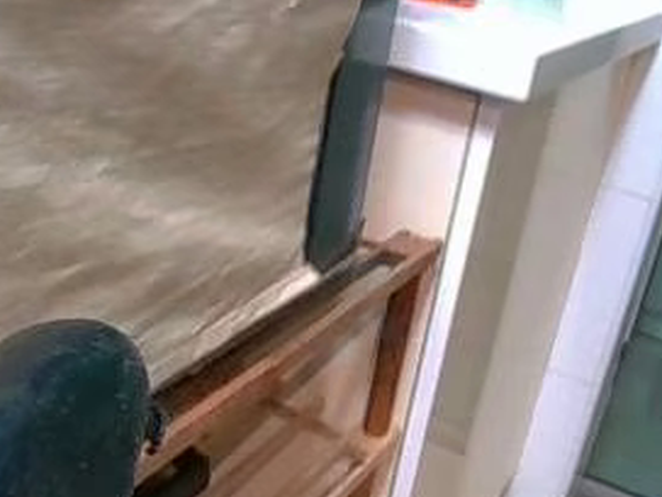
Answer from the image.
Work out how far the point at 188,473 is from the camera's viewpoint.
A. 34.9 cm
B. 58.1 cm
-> B
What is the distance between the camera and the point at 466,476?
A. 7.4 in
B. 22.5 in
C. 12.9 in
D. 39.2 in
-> D
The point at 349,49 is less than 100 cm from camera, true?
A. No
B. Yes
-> B
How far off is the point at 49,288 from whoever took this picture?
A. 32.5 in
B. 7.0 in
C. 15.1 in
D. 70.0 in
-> C
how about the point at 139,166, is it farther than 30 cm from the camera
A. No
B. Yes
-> B
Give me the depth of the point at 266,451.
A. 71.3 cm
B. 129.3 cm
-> A
